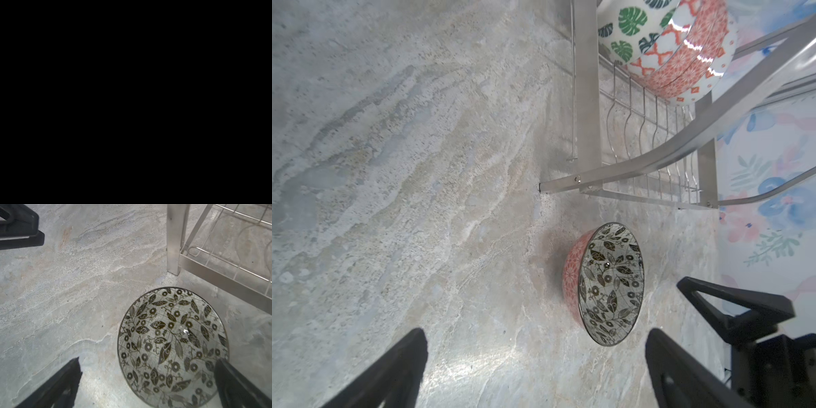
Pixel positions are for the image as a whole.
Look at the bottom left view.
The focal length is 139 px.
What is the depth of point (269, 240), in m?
0.234
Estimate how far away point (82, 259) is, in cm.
27.8
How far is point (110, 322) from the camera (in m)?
0.228
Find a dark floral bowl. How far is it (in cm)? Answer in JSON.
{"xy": [172, 347], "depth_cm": 20.0}
